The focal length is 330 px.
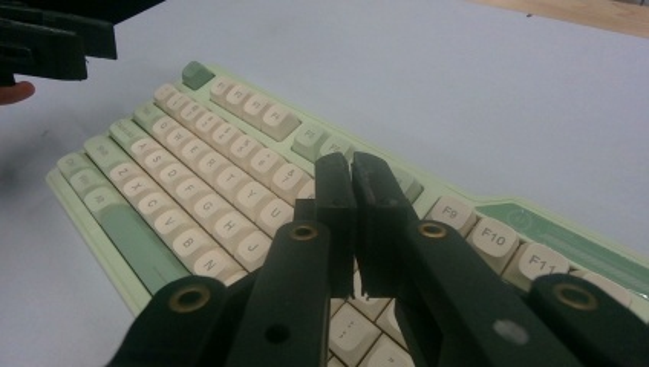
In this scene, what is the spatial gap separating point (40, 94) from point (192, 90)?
20.2 centimetres

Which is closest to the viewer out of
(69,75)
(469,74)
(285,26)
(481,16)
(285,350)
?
(285,350)

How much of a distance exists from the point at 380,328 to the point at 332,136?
0.098 m

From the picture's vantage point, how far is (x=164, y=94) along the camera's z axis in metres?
0.236

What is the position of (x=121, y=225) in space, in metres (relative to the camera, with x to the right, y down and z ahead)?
(-0.108, 0.023, 0.177)

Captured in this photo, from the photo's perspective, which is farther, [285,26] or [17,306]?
[285,26]

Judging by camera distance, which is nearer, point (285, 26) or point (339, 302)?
point (339, 302)

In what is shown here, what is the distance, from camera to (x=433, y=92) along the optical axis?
0.828 ft

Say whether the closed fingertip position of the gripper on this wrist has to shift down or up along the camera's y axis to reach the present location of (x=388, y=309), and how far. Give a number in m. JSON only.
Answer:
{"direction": "down", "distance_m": 0.042}

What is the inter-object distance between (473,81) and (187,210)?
0.729 feet

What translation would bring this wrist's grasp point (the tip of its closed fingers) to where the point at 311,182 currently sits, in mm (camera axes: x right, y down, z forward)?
(-15, -7, 54)

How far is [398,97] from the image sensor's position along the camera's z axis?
10.03 inches

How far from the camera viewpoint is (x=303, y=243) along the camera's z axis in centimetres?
6.9

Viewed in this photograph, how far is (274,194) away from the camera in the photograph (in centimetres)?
17.2

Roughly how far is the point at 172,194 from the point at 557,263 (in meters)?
0.184

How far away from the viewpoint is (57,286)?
0.627 ft

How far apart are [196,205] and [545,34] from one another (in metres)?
0.309

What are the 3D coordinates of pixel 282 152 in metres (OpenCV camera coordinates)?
(-0.024, -0.018, 0.193)

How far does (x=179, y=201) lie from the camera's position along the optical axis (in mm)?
182

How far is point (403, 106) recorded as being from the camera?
0.812 feet

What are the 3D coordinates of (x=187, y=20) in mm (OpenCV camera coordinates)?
(-161, -193, 391)

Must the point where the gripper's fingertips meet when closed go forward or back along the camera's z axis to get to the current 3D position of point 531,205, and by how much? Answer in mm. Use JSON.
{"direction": "forward", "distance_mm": 35}

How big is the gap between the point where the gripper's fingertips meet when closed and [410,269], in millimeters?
46

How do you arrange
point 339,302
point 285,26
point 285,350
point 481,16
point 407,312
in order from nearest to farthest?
point 285,350 → point 407,312 → point 339,302 → point 481,16 → point 285,26

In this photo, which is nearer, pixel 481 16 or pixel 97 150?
pixel 97 150

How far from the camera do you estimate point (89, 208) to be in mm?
187

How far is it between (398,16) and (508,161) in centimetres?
20.6
